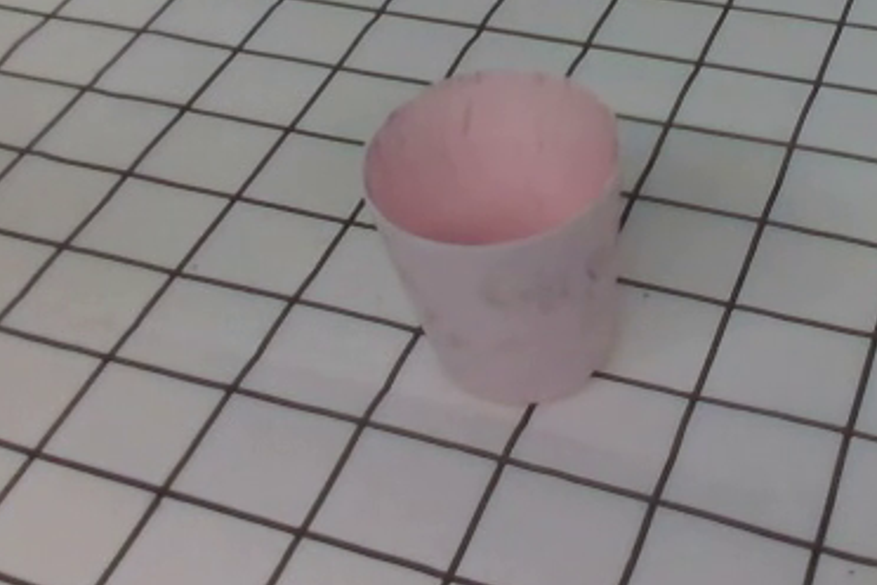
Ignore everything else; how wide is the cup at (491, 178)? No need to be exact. Maybe 7 centimetres.
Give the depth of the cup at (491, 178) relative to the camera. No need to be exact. 43 centimetres, roughly.
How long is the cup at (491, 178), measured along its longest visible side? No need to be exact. 11 centimetres, roughly.
